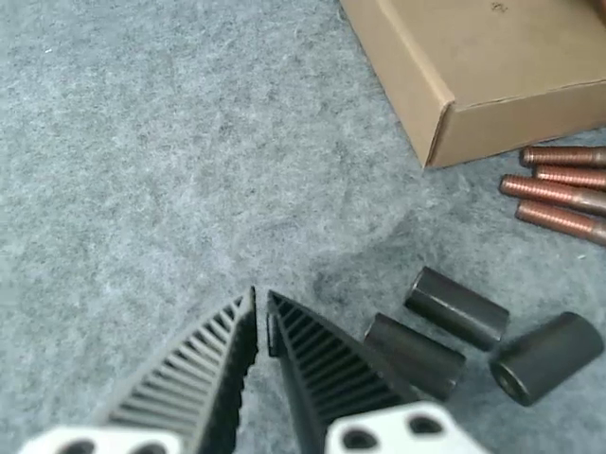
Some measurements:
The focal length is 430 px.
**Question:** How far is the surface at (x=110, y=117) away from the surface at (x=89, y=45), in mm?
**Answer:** 65 millimetres.

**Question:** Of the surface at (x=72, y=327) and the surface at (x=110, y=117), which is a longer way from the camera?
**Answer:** The surface at (x=110, y=117).

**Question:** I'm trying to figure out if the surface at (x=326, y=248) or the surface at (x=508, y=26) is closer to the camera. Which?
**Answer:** The surface at (x=326, y=248).

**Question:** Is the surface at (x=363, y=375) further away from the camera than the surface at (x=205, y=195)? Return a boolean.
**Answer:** False

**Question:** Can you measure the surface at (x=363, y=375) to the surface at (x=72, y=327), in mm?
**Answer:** 144 millimetres.

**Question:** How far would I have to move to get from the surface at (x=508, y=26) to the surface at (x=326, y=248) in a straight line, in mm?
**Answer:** 153 millimetres.

